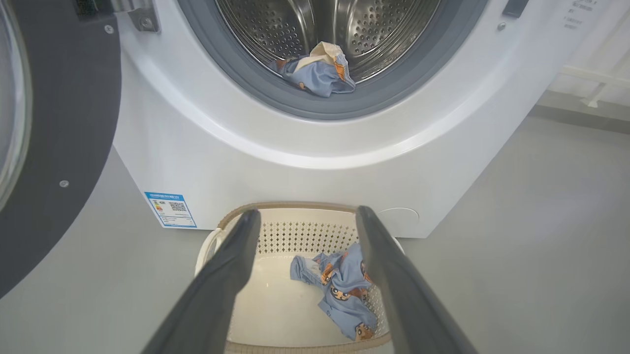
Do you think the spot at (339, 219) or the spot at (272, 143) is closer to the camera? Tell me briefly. The spot at (272, 143) is nearer.
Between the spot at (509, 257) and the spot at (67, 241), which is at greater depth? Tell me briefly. Probably the spot at (509, 257).
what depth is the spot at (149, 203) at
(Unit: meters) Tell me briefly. Roughly 0.429 meters from the viewpoint.
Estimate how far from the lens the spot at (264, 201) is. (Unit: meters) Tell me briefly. It's roughly 0.432 meters from the lens.
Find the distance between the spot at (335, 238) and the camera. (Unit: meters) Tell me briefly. Around 0.480 meters.
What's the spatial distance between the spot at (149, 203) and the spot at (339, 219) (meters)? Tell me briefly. The distance is about 0.346 meters.
